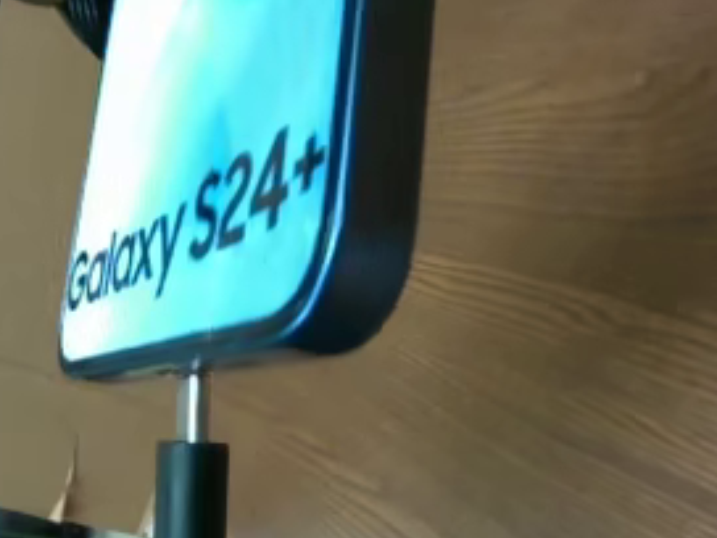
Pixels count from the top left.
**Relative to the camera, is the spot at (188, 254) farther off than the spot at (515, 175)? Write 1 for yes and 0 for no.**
0

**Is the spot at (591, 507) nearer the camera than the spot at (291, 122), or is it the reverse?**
The spot at (291, 122).

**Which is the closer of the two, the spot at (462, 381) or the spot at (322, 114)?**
The spot at (322, 114).

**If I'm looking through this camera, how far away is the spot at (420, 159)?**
69 mm.

